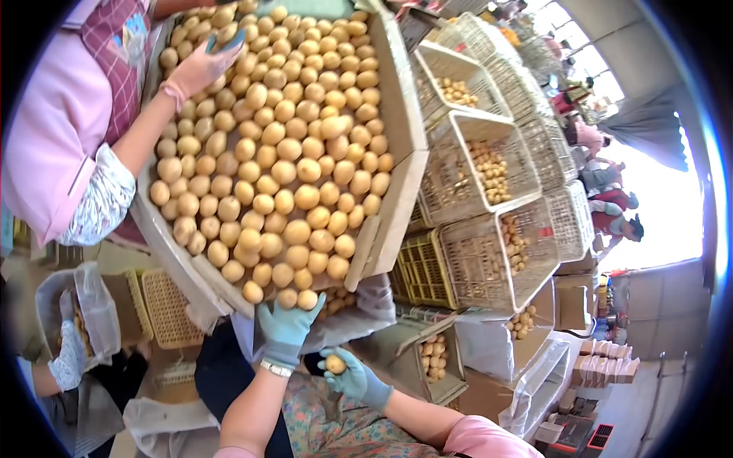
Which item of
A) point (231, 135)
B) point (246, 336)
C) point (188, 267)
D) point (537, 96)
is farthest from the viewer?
point (537, 96)

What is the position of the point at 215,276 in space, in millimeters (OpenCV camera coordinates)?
(-262, 77, 374)

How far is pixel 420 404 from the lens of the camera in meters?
0.383

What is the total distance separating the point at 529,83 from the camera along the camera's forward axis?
77.1 cm

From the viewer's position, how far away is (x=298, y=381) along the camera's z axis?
1.854ft

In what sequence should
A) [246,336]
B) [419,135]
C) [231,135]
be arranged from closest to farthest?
[231,135] → [419,135] → [246,336]

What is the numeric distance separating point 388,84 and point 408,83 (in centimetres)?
5.4

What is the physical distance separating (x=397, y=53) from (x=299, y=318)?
628mm

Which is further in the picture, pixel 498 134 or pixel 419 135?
pixel 498 134

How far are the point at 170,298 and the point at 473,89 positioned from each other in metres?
1.759

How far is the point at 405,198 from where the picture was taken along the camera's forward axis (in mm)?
453

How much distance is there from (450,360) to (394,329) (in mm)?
289

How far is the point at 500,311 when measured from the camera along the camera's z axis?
0.672 meters

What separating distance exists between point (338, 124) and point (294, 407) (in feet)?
2.087

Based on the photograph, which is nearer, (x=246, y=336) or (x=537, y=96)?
(x=246, y=336)

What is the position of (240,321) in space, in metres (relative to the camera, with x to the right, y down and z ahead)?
(-0.290, 0.215, 0.502)

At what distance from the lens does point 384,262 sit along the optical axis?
445 millimetres

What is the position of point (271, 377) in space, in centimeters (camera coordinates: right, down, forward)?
(-16.5, 27.3, 36.9)

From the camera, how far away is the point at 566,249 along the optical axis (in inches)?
30.57

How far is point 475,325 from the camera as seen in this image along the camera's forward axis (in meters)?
0.757

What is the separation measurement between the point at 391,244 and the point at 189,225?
1.240 ft

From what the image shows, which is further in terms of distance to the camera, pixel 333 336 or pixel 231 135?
pixel 333 336

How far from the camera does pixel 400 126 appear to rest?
0.479 m
